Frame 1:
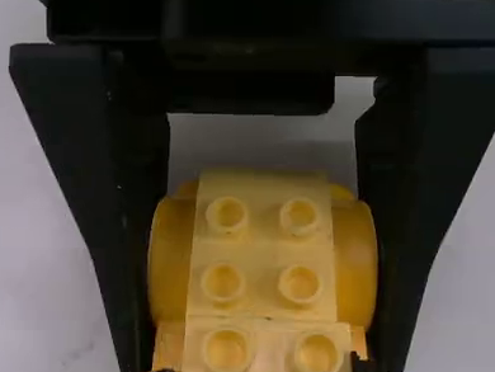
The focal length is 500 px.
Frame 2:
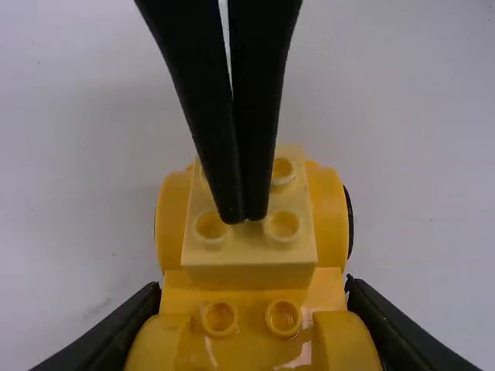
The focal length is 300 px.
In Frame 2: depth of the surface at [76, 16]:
21.4 centimetres.
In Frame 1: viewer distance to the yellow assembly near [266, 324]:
9.2 centimetres.
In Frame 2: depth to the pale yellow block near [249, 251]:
7.4 centimetres.
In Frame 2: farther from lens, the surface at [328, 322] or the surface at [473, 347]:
The surface at [473, 347].
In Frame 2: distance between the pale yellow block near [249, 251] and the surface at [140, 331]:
2.9 centimetres.
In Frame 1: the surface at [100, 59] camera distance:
9.4 centimetres.
